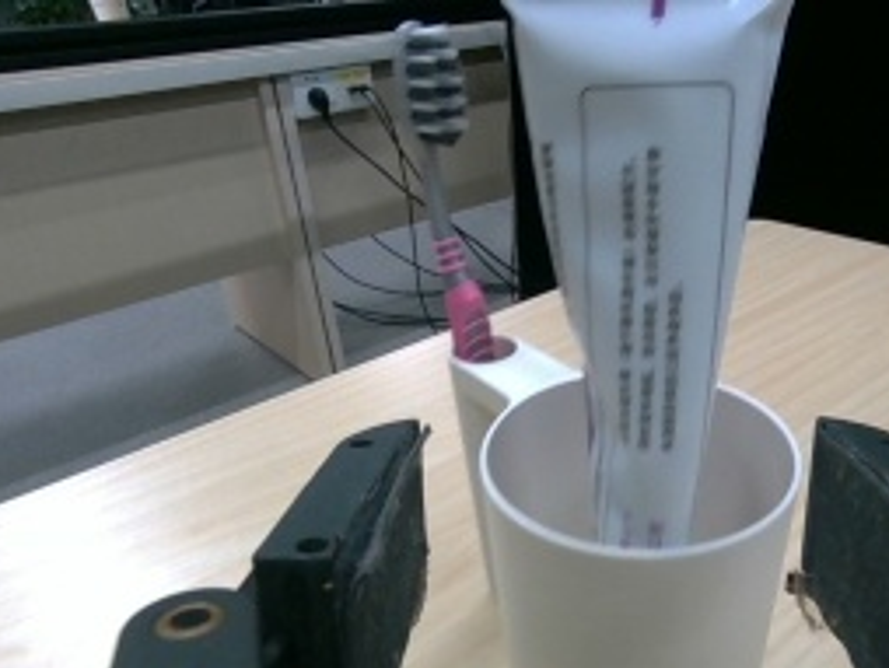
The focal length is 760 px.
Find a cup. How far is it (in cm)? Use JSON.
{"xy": [635, 620], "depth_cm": 16.3}
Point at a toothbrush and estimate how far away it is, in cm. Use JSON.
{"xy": [428, 71], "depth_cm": 18.3}
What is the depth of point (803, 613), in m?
0.260
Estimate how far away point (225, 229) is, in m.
1.195
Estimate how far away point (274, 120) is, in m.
1.158
